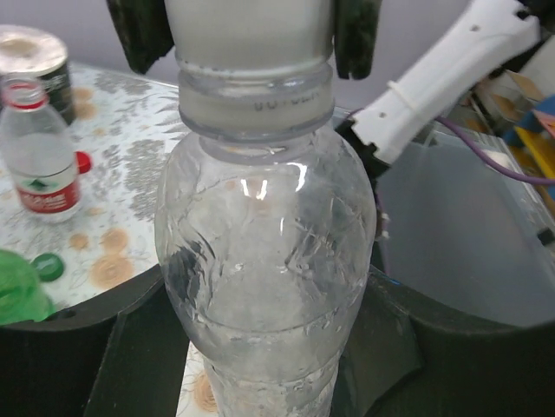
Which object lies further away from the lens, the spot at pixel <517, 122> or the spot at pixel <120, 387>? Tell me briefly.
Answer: The spot at pixel <517, 122>, I'd say.
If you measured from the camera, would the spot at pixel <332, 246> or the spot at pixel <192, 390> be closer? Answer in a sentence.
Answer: The spot at pixel <332, 246> is in front.
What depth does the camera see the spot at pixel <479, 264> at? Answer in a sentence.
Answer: It's roughly 567 millimeters from the lens.
